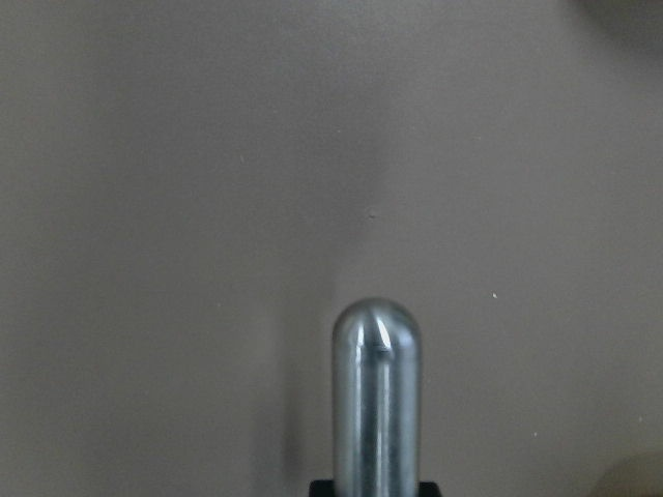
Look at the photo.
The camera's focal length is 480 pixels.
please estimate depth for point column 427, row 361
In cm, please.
26.6 cm
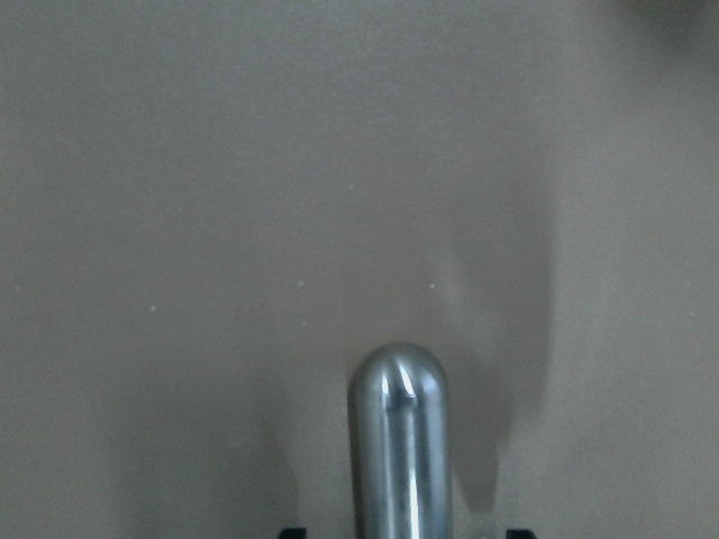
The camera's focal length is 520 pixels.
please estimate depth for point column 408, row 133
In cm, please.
13.5 cm
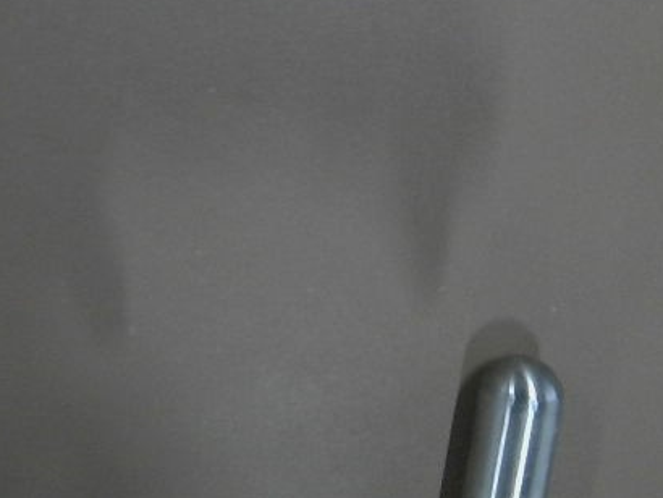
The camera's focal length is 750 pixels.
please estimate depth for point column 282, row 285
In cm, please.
22.0 cm
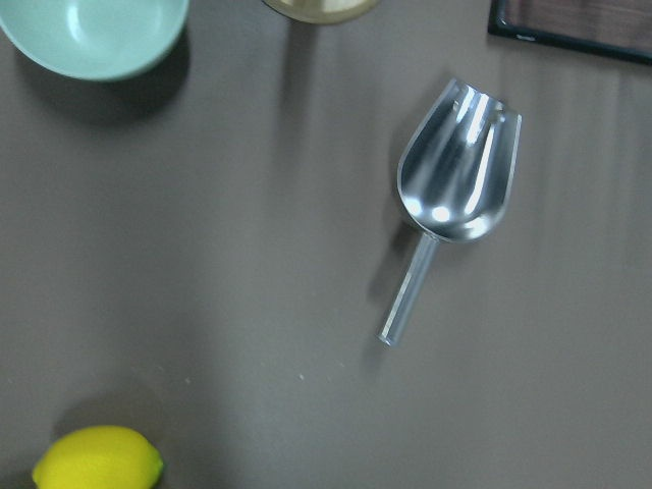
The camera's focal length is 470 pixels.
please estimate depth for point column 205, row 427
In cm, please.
40.6 cm
